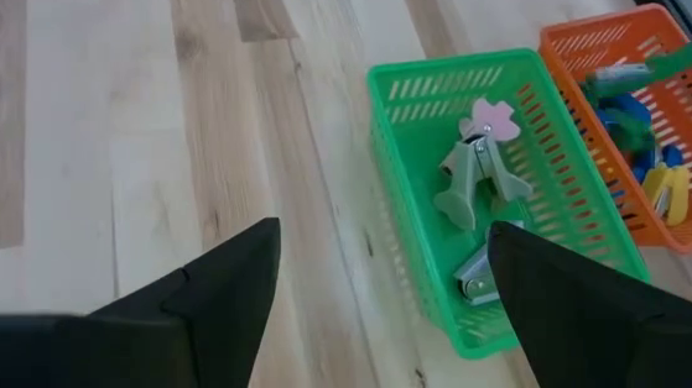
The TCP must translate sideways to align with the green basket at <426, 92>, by 3.7 centimetres right.
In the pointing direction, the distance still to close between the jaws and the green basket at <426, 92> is 15.3 centimetres.
